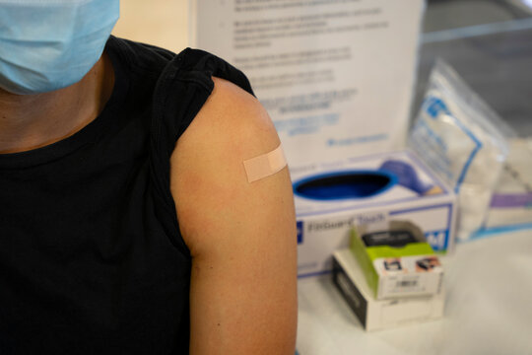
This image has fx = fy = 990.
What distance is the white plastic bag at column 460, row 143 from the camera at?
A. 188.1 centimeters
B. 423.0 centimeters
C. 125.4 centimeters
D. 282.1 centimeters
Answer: C. 125.4 centimeters
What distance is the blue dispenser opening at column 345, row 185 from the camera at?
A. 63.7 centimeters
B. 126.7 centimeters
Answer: B. 126.7 centimeters
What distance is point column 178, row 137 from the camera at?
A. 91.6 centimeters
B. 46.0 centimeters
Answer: A. 91.6 centimeters
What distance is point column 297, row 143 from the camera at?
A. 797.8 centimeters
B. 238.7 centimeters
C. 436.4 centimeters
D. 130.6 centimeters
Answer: D. 130.6 centimeters
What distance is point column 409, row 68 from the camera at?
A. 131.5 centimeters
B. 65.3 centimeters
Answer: A. 131.5 centimeters
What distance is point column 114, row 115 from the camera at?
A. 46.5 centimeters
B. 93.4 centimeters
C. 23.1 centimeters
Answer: B. 93.4 centimeters
